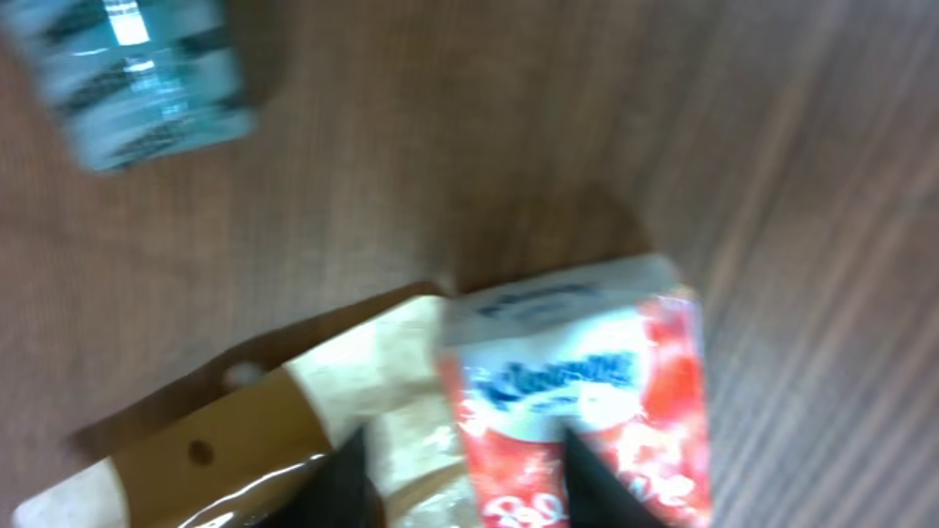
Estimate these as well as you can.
Operator: Should the hand be moved left or right to match up with the snack bag at <572, 342>?
Robot: right
Operator: Looking at the wrist feed, should the fingers be moved up or down to point at the snack bag at <572, 342>?
Robot: up
